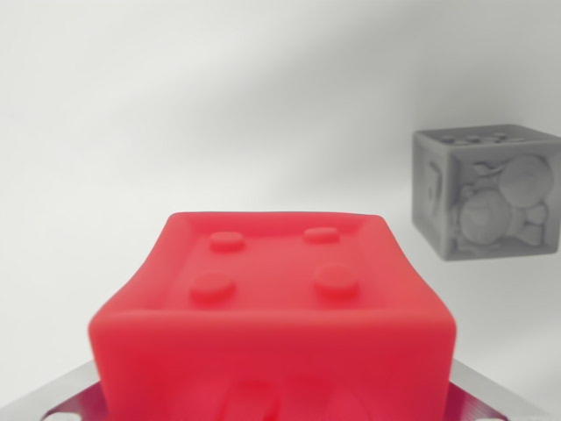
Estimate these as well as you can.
What's the range from the camera to the surface at (438, 125) in cm?

Roughly 24.4 cm

Tell me how far into the scene the surface at (259, 324) sits, measured from the camera. Use cm.

Roughly 6.9 cm

Estimate how far from the lens the surface at (300, 404) is. Use cm.

Roughly 7.4 cm

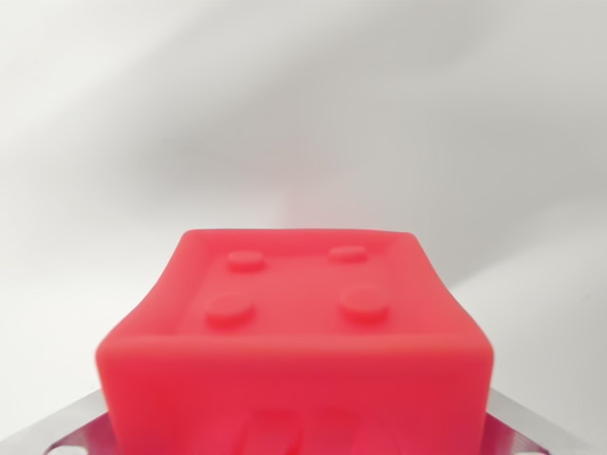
What's the range from the camera to the surface at (155, 308) in cm?

Roughly 7.8 cm

Tell me how far into the scene the surface at (47, 374) sits, measured from the camera. Use cm.

Roughly 17.5 cm

Estimate how far from the lens the surface at (336, 225) is. Use cm.

Roughly 15.7 cm

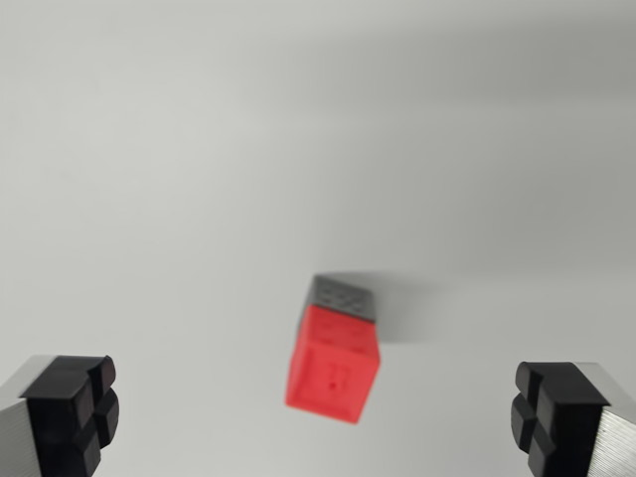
What's the range from the camera to the surface at (418, 324) in cm?

Roughly 44.8 cm

Tell me how far into the scene the surface at (218, 109) sits, measured from the camera. Use cm.

Roughly 39.3 cm

Estimate how far from the lens the surface at (391, 66) is. Use cm.

Roughly 38.1 cm

